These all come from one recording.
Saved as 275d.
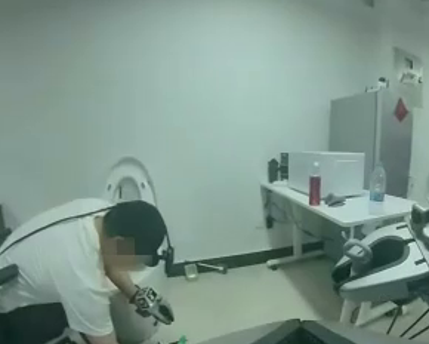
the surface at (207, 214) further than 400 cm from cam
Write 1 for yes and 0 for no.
0
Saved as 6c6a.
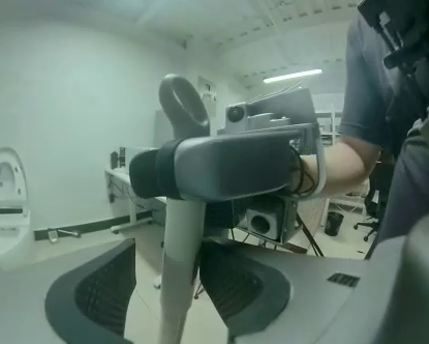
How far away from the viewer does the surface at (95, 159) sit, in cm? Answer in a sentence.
The camera sees the surface at (95, 159) at a depth of 135.6 cm.
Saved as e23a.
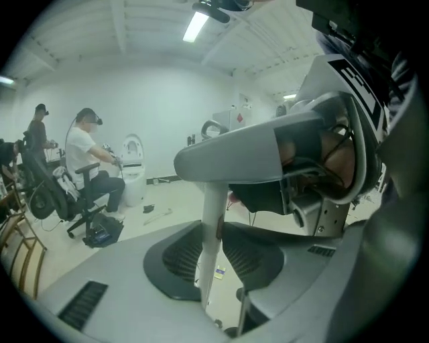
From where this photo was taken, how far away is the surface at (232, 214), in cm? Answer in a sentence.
From where the picture was taken, the surface at (232, 214) is about 125.6 cm away.
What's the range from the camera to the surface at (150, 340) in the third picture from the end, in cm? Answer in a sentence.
The distance from the camera to the surface at (150, 340) in the third picture from the end is 117.9 cm.
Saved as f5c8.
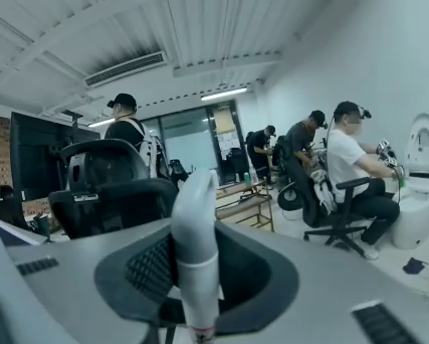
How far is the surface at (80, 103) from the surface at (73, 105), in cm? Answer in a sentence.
The segment joining the surface at (80, 103) and the surface at (73, 105) has a length of 22.1 cm.
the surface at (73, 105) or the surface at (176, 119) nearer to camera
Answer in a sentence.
Of the surface at (73, 105) and the surface at (176, 119), the camera is closer to the surface at (73, 105).
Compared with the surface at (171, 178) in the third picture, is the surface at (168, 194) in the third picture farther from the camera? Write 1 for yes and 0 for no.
0
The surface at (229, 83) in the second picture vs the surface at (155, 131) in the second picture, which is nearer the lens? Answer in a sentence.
Between the surface at (229, 83) in the second picture and the surface at (155, 131) in the second picture, the one more in the foreground is the surface at (155, 131) in the second picture.
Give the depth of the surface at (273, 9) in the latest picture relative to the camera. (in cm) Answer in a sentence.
Seen from the camera, the surface at (273, 9) in the latest picture lies at a depth of 138.5 cm.
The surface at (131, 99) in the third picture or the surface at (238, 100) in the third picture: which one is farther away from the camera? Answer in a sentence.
As for the surface at (131, 99) in the third picture and the surface at (238, 100) in the third picture, the farther away is the surface at (238, 100) in the third picture.
